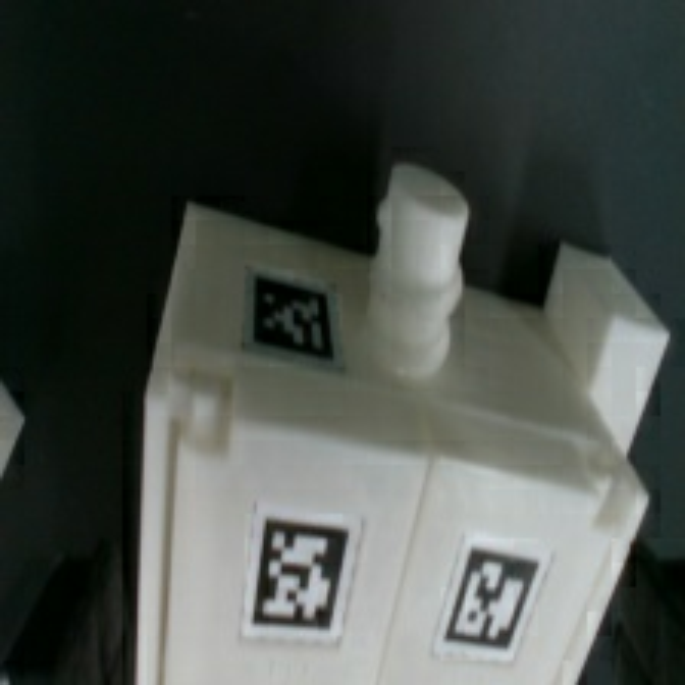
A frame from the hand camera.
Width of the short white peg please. approximately 23 millimetres
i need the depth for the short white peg approximately 118 millimetres
